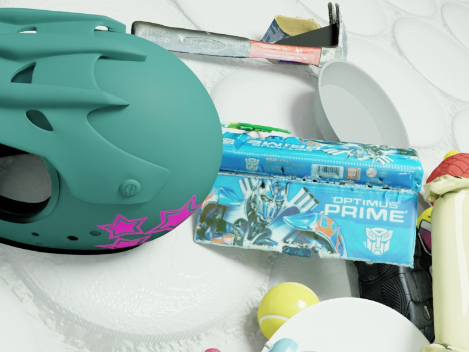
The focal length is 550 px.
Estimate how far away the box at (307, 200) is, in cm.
61.8
